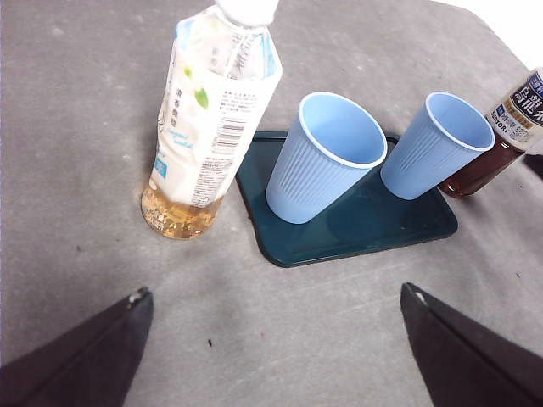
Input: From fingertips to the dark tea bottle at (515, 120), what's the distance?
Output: The Euclidean distance from the gripper fingertips to the dark tea bottle at (515, 120) is 0.401 meters.
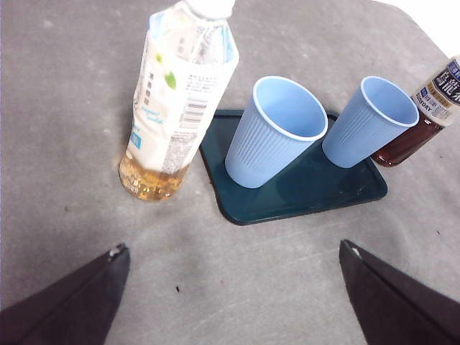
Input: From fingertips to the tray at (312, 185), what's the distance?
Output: The Euclidean distance from the gripper fingertips to the tray at (312, 185) is 0.319 meters.
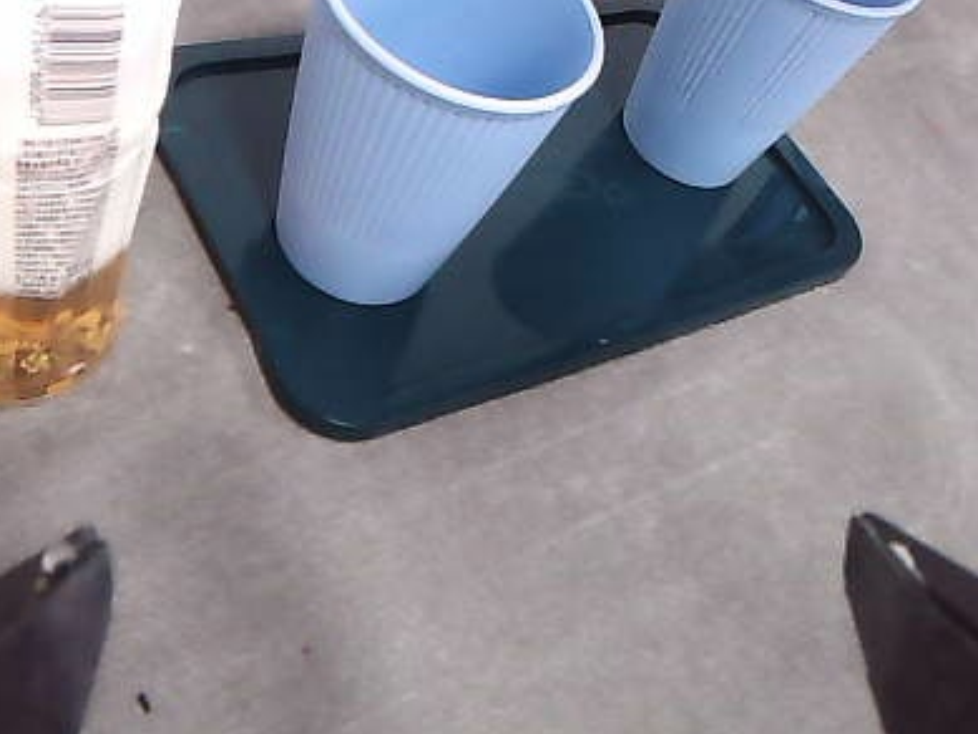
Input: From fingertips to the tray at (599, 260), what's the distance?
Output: The Euclidean distance from the gripper fingertips to the tray at (599, 260) is 0.309 meters.
